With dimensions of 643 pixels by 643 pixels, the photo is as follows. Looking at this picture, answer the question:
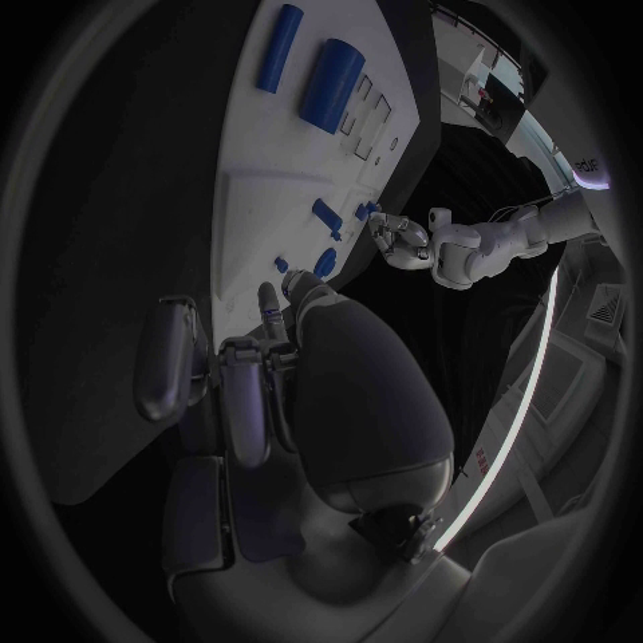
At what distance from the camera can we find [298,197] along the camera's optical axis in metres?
0.17

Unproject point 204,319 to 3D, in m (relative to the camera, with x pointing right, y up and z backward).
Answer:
(-0.136, 0.002, -0.194)

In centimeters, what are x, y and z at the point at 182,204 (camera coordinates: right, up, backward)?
(-10.1, 7.1, -10.3)

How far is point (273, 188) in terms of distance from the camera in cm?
13.9

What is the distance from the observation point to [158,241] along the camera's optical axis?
0.338 feet

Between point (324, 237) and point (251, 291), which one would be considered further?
point (324, 237)

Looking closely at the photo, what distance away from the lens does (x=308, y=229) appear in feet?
0.72

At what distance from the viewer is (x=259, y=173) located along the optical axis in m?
0.13

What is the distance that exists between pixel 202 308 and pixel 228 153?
5.50 inches

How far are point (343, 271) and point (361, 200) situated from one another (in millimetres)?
280

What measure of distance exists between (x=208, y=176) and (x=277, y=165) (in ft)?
0.20

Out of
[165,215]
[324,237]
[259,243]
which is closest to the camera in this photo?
[165,215]

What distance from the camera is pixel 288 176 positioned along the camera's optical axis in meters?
0.15

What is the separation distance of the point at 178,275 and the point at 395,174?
464mm

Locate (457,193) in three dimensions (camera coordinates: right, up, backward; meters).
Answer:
(0.952, 0.691, -0.880)

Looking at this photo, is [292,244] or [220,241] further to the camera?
[292,244]

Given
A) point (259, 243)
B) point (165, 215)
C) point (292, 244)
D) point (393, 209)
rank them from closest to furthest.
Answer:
point (165, 215) < point (259, 243) < point (292, 244) < point (393, 209)

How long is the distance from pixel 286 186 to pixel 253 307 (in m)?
0.16

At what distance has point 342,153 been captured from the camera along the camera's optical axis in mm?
185

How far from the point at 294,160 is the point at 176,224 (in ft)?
0.38

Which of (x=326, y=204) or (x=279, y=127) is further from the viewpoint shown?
(x=326, y=204)

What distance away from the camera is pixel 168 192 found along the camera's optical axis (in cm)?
8.9

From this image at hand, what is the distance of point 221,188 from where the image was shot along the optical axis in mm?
113
